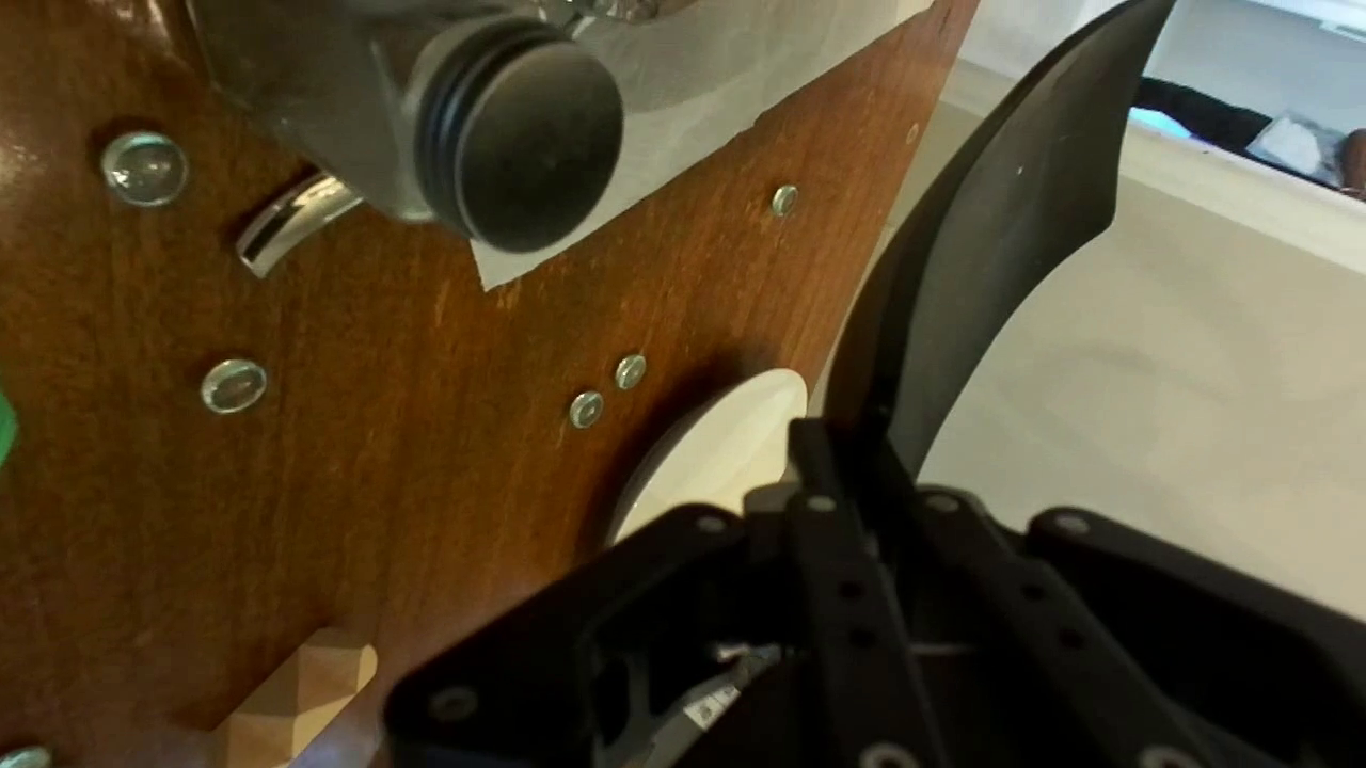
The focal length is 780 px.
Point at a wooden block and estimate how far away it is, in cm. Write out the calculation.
Location: (300, 693)
Edges: (266, 678), (319, 733)
Span in the image = √((319 − 266)² + (733 − 678)²) = 76 px
Physical span ≈ 3.2 cm
Depth = focal length × physical span / span in the image = 780 × 3.2 / 76 = 32.8 cm
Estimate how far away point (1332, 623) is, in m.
0.098
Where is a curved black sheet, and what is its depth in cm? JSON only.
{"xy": [993, 225], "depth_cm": 17.0}
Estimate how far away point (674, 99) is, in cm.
32.9
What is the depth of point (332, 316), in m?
0.259
